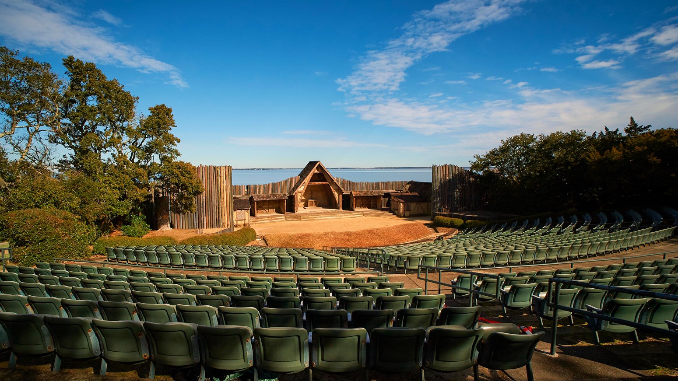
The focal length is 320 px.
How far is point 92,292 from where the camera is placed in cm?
598

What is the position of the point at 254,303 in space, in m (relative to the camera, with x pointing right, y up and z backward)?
(-1.42, -1.91, -5.45)

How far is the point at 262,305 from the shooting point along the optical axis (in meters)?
5.58

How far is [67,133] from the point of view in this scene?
23832 millimetres

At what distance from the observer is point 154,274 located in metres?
8.49

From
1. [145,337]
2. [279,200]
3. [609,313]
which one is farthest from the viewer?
[279,200]

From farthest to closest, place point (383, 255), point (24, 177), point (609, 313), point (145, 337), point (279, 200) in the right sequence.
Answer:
point (279, 200), point (24, 177), point (383, 255), point (609, 313), point (145, 337)

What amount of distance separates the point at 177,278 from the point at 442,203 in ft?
106

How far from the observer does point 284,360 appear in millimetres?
3761

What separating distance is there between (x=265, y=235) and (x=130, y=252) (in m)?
12.8

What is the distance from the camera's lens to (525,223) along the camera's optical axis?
24220mm

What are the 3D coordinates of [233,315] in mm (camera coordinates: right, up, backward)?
(-1518, -1796, -4662)

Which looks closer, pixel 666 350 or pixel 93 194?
pixel 666 350

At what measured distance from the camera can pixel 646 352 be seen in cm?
456

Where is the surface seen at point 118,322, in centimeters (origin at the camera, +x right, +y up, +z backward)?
(-255, -153, -378)

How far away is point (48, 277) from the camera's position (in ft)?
24.3

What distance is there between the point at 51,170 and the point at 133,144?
573 cm

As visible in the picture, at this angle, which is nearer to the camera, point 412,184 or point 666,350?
point 666,350

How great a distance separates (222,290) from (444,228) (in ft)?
90.5

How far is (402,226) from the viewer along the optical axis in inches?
1203

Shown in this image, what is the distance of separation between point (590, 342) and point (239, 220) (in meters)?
29.6

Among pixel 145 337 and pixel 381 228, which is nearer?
pixel 145 337

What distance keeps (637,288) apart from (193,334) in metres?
7.19
